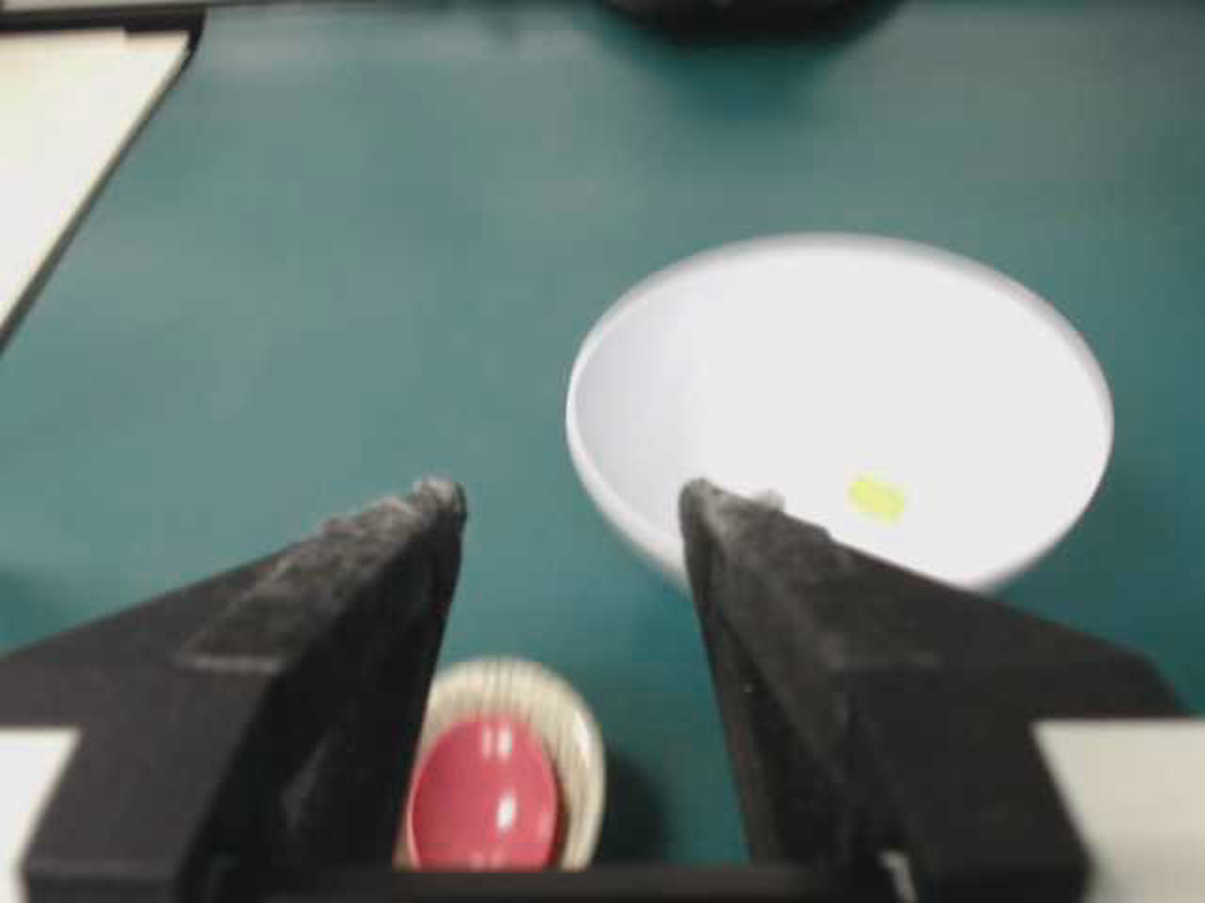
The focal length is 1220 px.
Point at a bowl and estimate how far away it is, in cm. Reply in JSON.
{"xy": [754, 377], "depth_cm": 41.7}
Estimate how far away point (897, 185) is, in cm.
54.8
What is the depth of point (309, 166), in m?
0.590
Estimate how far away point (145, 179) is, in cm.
59.0
